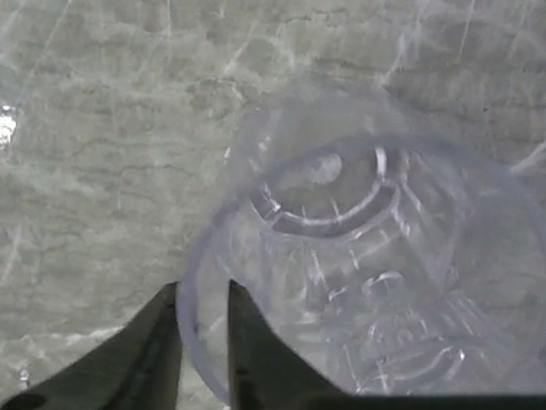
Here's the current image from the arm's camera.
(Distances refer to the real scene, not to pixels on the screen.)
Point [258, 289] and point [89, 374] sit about 14 cm from each other.
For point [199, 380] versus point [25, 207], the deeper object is point [199, 380].
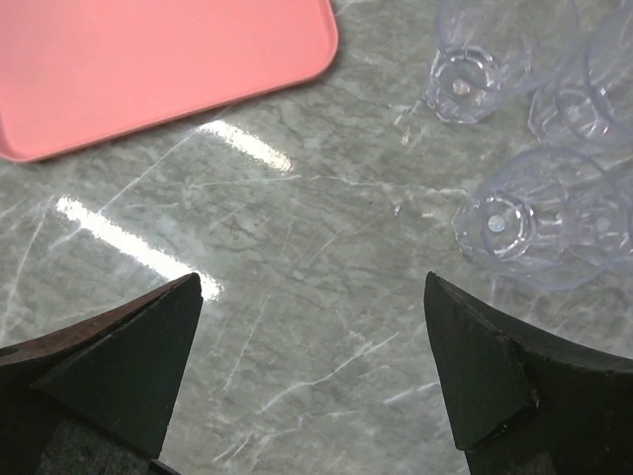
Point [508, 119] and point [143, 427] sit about 33 cm from each other.
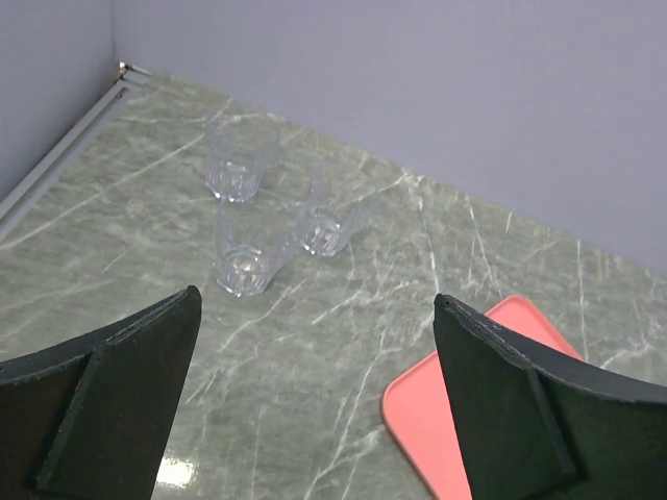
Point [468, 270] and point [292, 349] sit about 30 cm from each other.
